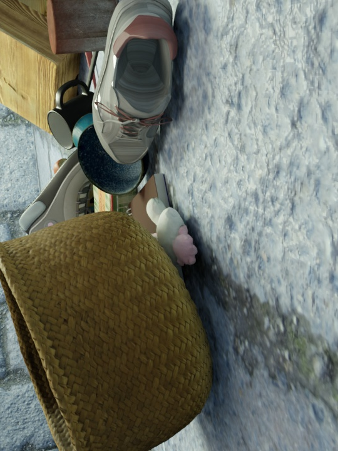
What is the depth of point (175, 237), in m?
0.695
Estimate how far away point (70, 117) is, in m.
1.011
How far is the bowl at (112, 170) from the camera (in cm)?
84.9
